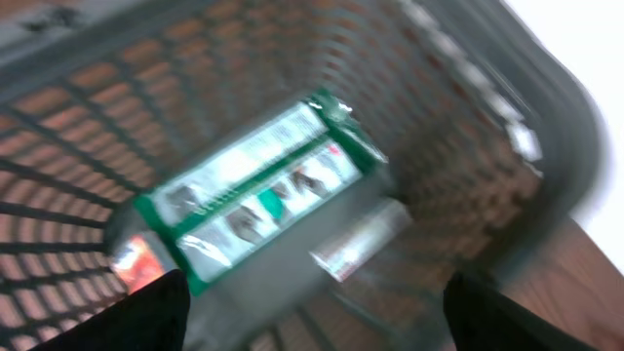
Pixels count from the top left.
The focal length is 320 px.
Find the left/right offset of the green-and-white packet at pixel 259,185 relative to the tips of the gripper.
left: 7 centimetres
how far in front of the tool tip is the orange scrap at pixel 132,263, along the approach
about 20 centimetres
Left or right: where is the orange scrap at pixel 132,263 relative to the jaws?
left
